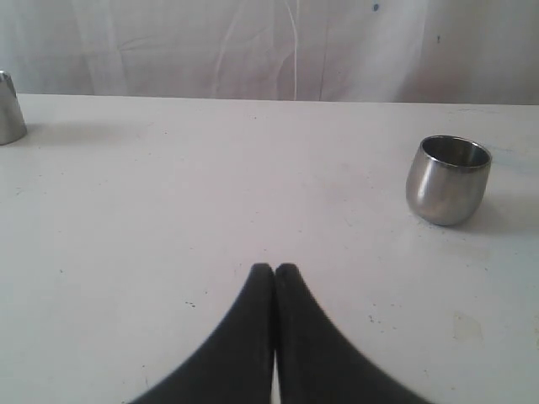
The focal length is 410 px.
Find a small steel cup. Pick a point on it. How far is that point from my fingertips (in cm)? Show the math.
Where the fingertips would meet: at (273, 293), depth ≈ 12.0 cm
Small steel cup: at (449, 178), depth ≈ 39.6 cm
Ahead = object depth − fingertip depth = 39.6 − 12.0 = 27.6 cm
Right of the fingertips ≈ 17.0 cm
Down from the fingertips ≈ -3.6 cm
Total distance = √(ahead² + right² + down²) = √(27.6² + 17.0² + (-3.6)²) = 32.6 cm
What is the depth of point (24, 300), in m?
0.327
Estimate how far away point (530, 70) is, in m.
0.744
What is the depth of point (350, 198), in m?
0.470
